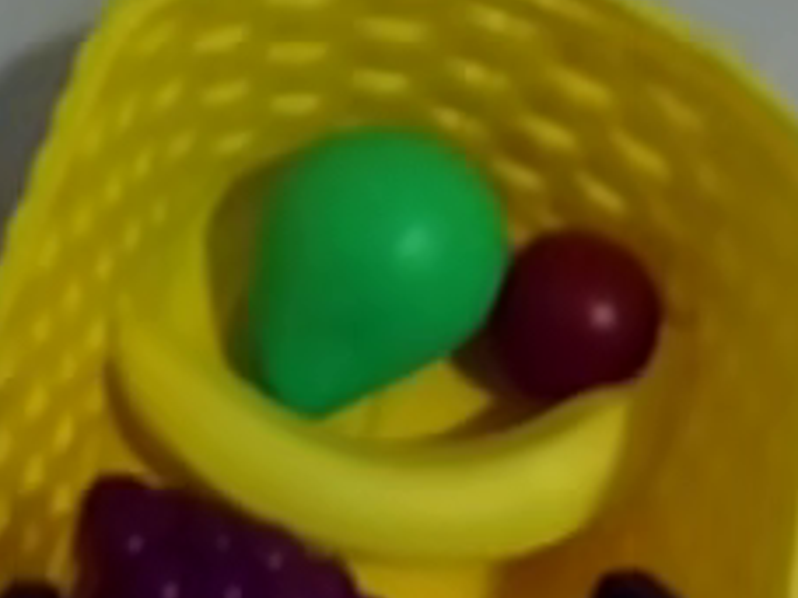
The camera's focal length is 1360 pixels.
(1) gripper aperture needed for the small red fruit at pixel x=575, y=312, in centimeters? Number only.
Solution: 5
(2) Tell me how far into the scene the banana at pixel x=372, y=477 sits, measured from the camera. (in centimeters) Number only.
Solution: 36
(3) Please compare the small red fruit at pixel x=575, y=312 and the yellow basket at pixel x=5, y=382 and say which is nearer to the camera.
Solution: yellow basket
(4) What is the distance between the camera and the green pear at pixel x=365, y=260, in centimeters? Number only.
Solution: 37
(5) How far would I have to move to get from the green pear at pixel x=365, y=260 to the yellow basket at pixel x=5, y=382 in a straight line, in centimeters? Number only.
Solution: 11
